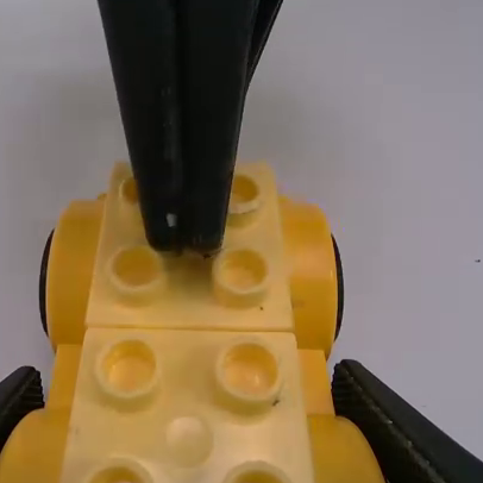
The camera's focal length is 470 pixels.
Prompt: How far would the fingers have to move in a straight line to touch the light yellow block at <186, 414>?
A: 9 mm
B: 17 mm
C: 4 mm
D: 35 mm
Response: D

